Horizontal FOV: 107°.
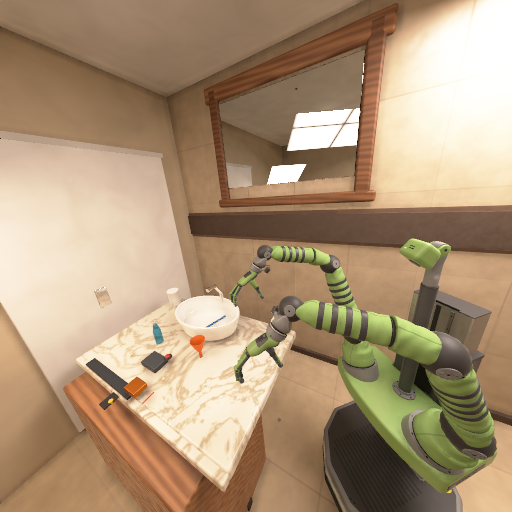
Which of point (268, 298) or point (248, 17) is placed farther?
point (268, 298)

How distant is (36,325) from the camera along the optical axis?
121.4 centimetres

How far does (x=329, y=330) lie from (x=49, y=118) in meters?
2.02

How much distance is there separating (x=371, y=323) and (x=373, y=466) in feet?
3.90

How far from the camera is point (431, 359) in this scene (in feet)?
1.42

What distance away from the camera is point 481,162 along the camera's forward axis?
3.410 feet

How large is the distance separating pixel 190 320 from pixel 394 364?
1.31 metres

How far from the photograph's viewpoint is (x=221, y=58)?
1.41m

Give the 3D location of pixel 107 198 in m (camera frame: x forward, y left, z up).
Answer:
(1.487, 1.180, 0.457)

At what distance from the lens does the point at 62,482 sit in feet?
4.11

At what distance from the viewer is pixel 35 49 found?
114.0 cm

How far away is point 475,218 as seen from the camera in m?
1.10

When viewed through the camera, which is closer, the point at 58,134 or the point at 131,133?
the point at 58,134

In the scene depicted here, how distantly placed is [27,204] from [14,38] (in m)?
0.94

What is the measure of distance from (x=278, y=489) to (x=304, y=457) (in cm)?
23.8

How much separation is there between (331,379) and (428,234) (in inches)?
58.18

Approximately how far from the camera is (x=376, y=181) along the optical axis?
1.29 metres

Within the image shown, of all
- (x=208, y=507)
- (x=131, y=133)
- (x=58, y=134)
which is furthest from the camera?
(x=131, y=133)

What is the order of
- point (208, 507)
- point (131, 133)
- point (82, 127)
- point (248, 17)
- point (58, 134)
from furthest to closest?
point (131, 133) > point (82, 127) > point (58, 134) > point (248, 17) > point (208, 507)

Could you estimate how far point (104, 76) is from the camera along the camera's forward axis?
144.1cm

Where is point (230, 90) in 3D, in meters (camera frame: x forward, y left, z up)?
(1.534, 0.209, 1.357)

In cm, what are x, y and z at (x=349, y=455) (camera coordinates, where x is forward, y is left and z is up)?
(107.5, -53.7, -114.6)

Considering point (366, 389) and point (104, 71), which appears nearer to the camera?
point (366, 389)
